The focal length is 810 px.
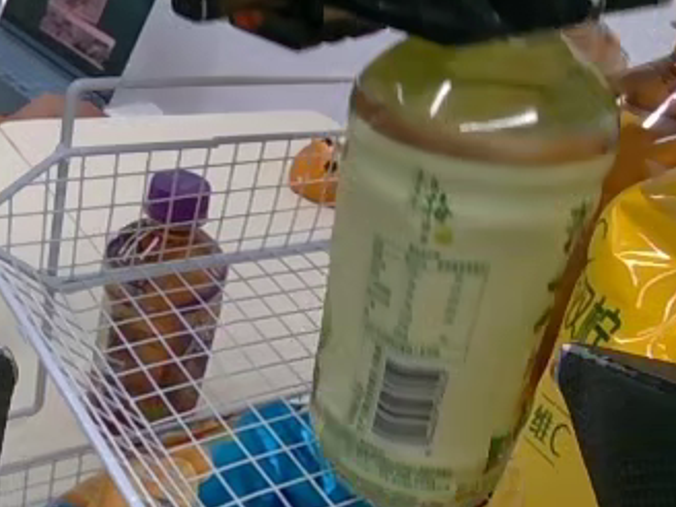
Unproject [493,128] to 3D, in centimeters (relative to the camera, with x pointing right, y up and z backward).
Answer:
(3.0, 2.5, -16.7)

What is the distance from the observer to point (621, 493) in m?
0.093

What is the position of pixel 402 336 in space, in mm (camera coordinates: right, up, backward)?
(15, -20, -194)

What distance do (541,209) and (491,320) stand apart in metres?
0.029

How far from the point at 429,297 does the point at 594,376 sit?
8.6 centimetres

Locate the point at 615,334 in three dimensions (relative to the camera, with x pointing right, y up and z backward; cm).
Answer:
(4.9, -1.5, -15.2)

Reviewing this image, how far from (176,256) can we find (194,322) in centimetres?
3.5

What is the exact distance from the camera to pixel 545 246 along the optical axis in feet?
0.594

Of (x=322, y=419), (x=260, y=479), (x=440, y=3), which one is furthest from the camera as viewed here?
(x=260, y=479)

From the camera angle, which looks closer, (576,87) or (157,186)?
(576,87)

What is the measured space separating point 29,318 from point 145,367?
0.543ft

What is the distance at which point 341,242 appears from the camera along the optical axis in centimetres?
20.1

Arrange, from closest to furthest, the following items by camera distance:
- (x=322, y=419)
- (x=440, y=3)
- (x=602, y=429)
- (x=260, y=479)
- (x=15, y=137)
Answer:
(x=602, y=429), (x=440, y=3), (x=322, y=419), (x=260, y=479), (x=15, y=137)

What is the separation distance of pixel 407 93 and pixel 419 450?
0.297 feet

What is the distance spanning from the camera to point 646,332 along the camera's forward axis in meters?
0.148

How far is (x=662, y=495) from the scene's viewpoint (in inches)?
3.35

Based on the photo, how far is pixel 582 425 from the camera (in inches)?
4.09

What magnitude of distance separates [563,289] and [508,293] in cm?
1.7

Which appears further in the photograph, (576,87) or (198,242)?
(198,242)

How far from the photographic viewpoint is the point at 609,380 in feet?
0.321

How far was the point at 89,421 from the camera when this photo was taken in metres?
0.192

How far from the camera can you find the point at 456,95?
0.169 metres

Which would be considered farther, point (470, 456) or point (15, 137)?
point (15, 137)
